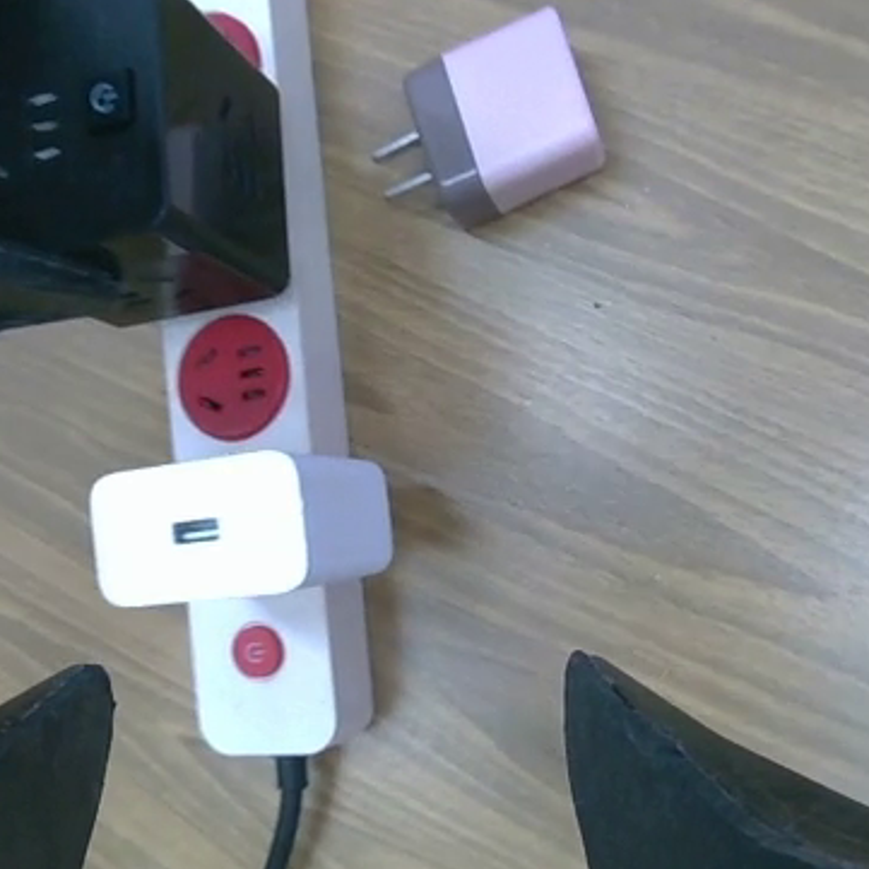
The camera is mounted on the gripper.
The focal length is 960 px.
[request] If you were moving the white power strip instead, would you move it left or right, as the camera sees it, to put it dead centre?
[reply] right
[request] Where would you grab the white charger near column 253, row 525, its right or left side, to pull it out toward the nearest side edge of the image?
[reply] left
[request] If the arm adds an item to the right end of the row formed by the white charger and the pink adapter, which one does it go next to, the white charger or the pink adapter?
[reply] the pink adapter
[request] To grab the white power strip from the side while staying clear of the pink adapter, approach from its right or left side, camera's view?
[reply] left
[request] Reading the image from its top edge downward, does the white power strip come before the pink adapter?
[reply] no
